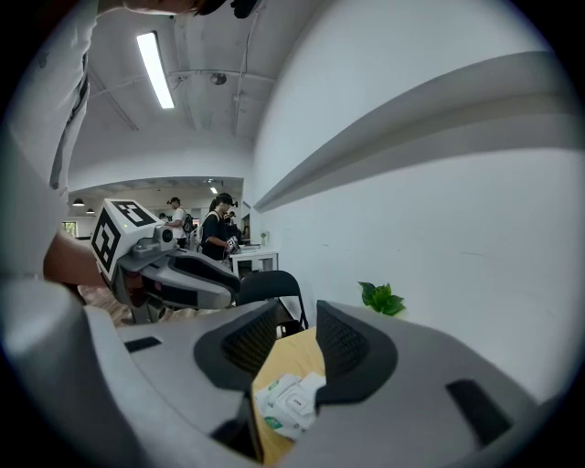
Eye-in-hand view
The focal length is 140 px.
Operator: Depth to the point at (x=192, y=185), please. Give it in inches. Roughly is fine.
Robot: 154 inches, roughly.
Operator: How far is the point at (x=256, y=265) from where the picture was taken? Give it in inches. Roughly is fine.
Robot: I'd say 105 inches.
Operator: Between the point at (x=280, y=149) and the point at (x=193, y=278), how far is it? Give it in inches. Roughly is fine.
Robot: 52 inches
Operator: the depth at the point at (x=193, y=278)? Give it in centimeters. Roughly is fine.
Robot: Around 12 centimeters.
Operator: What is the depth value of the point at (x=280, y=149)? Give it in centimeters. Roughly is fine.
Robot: I'd estimate 115 centimeters.
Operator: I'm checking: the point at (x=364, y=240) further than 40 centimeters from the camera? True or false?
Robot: true
